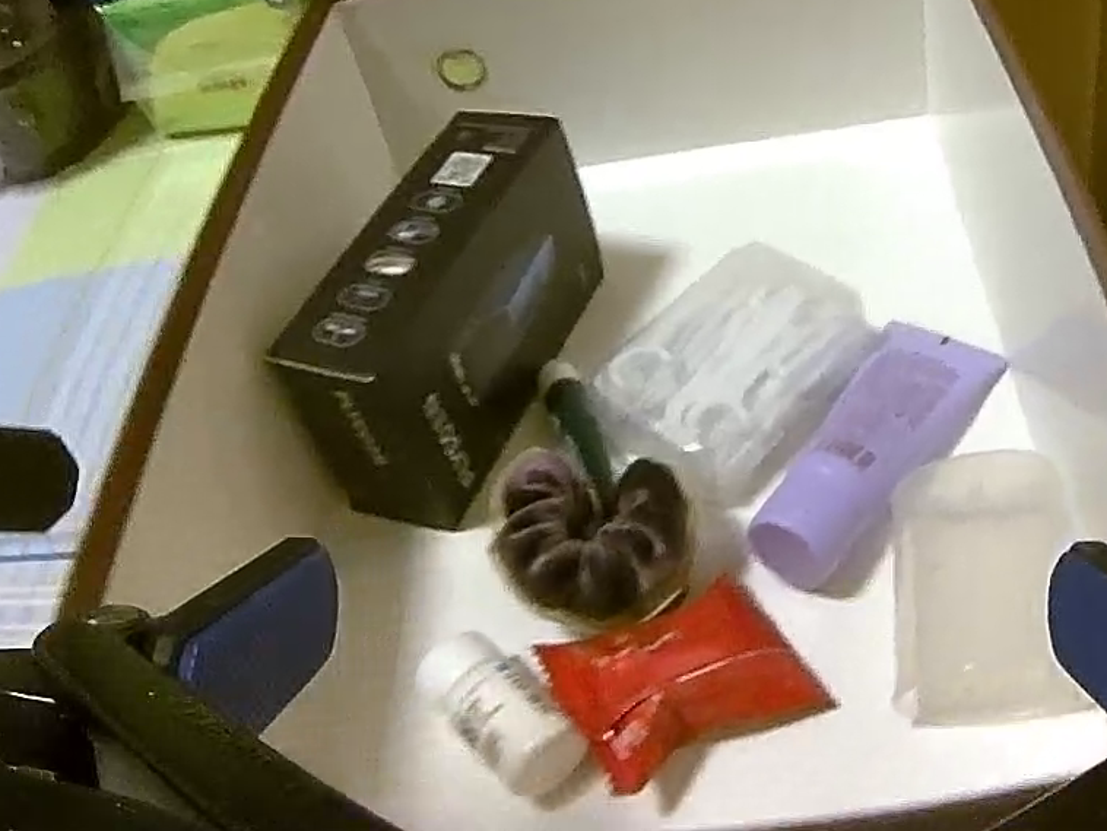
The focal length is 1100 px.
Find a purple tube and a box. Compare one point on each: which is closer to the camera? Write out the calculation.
Purple tube: at (919, 387), depth ≈ 35.2 cm
Box: at (408, 361), depth ≈ 31.5 cm
Comparison: 31.5 < 35.2
Answer: box
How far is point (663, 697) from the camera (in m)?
0.274
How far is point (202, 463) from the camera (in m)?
0.279
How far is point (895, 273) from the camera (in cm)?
40.9
